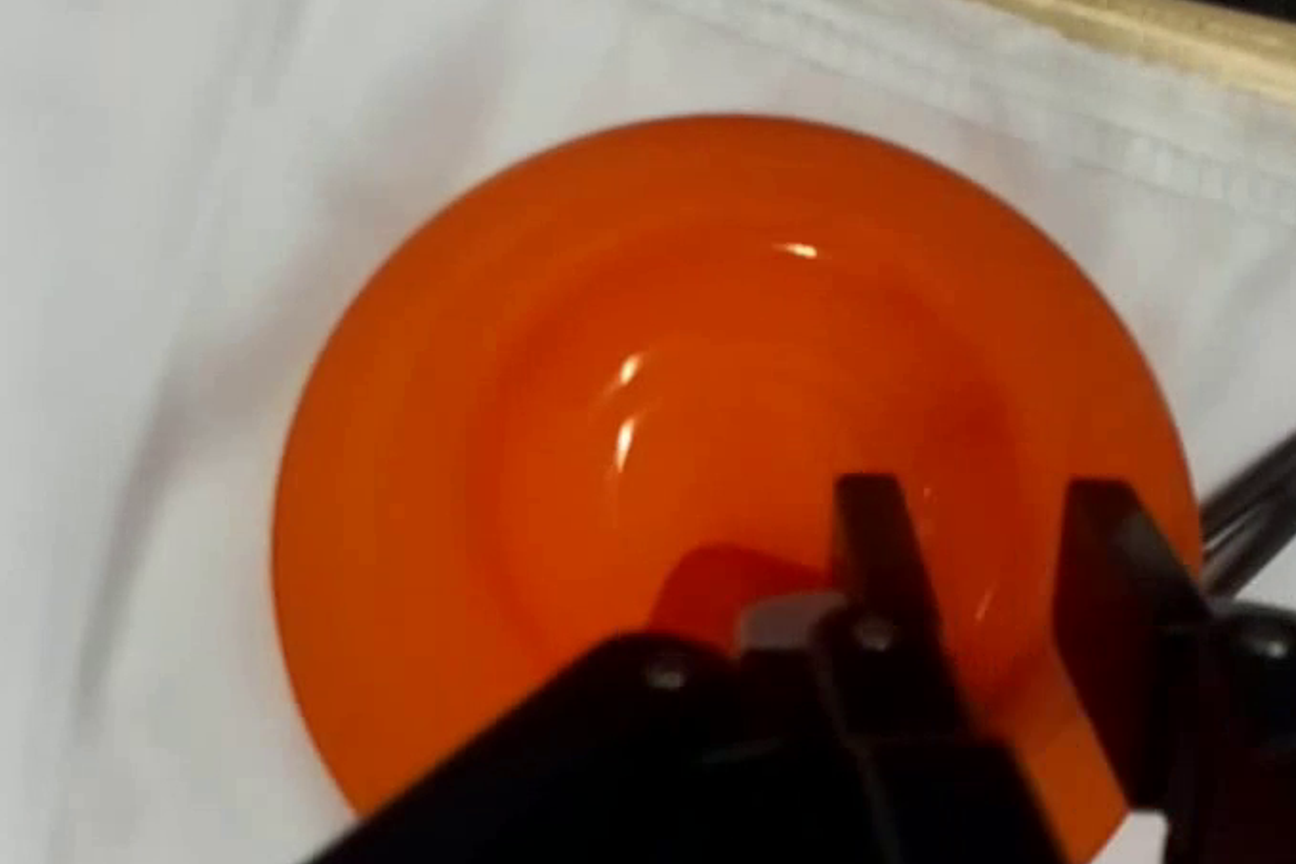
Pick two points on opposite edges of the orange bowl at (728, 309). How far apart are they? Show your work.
Real size ≈ 12.8 cm
Edge pixels: (287, 445), (1193, 511)
Apparent size = √((1193 − 287)² + (511 − 445)²) = 908 px
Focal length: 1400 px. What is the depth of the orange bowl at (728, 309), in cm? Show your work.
Depth = focal length × real size / apparent size = 1400 × 12.8 / 908 = 19.7 cm
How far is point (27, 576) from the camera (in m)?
0.234
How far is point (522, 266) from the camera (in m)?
0.197
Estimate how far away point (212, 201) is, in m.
0.221
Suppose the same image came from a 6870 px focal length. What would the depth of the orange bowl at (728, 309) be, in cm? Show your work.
Depth = focal length × real size / apparent size = 6870 × 12.8 / 908 = 96.8 cm
